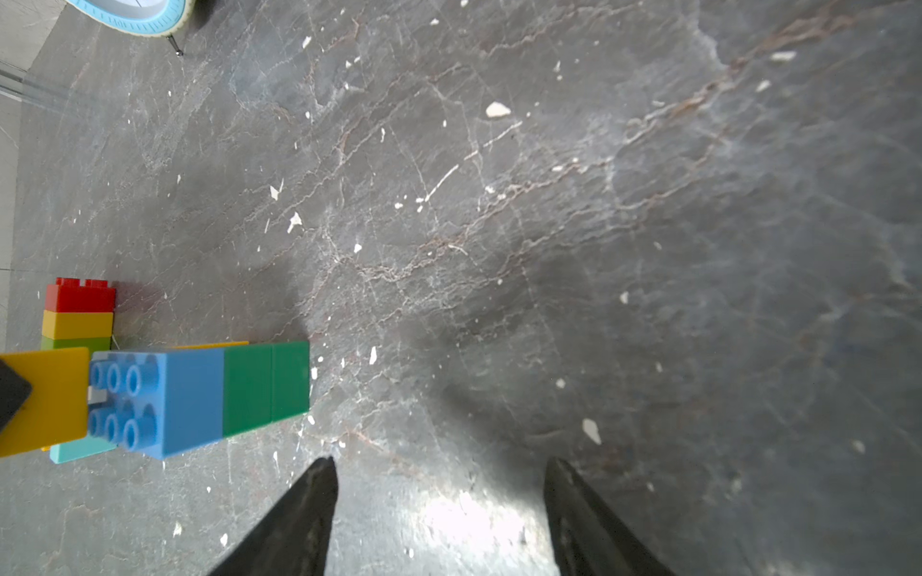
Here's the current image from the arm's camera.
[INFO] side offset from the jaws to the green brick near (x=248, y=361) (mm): 81 to the left
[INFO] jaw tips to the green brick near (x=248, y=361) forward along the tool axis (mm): 43
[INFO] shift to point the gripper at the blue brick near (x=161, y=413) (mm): 94 to the left; 5 up
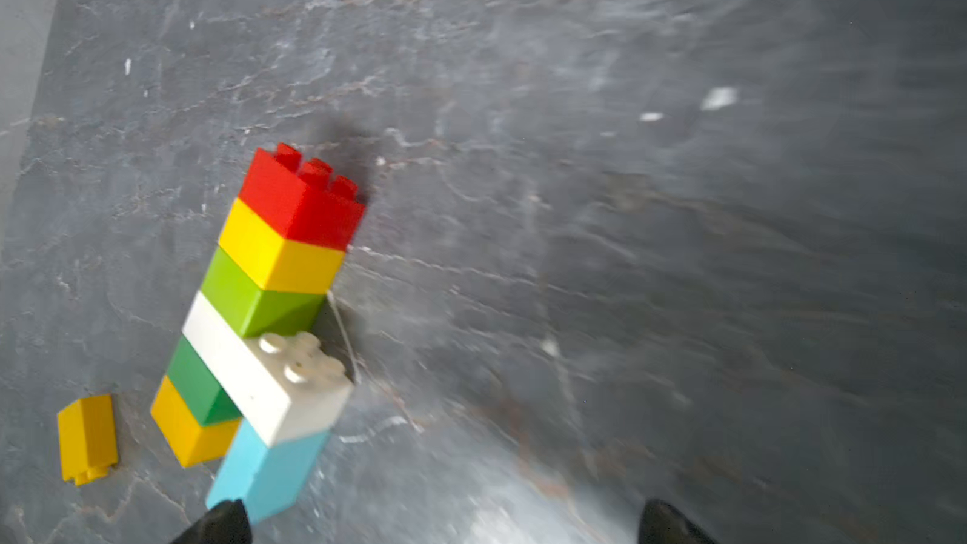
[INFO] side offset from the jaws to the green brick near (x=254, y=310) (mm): 69 to the left
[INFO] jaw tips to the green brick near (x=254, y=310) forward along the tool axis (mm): 61
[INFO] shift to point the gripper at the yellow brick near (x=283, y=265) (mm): 59 to the left; 31 up
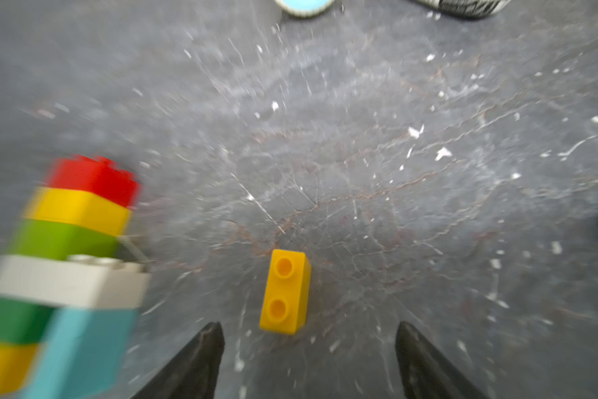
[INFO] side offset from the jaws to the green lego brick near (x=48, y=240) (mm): 142 to the left
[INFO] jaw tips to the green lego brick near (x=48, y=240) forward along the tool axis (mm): 37
